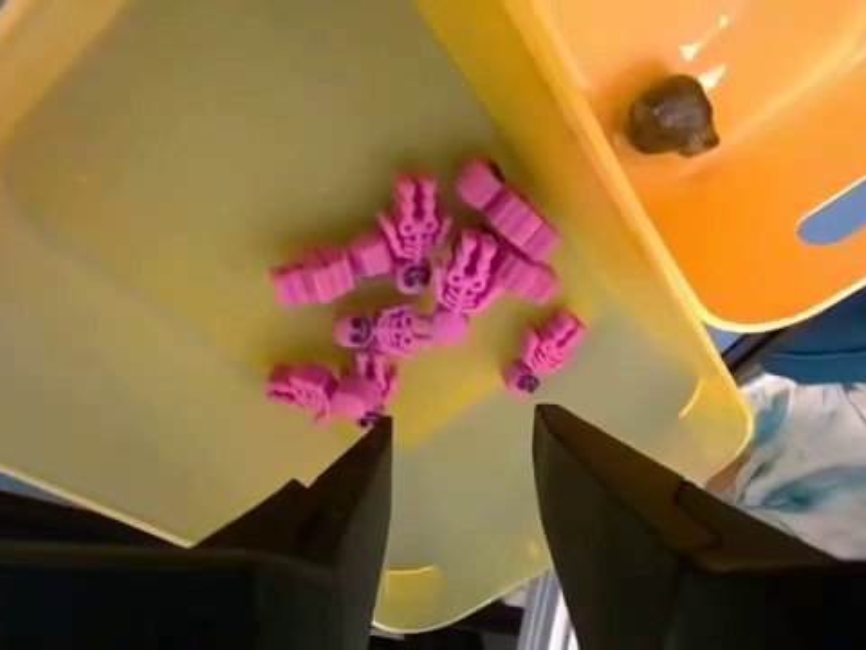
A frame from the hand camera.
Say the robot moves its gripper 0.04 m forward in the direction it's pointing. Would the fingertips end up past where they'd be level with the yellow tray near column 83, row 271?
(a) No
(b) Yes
(a) No

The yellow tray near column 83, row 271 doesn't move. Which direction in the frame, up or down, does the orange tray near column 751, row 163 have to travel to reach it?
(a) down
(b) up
(a) down

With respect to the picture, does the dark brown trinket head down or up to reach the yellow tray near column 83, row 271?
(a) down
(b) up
(a) down

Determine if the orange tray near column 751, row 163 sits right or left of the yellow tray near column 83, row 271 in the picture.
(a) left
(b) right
(b) right

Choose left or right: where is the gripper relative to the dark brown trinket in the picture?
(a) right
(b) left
(b) left

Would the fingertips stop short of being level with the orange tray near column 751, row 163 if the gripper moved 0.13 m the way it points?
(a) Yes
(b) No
(b) No

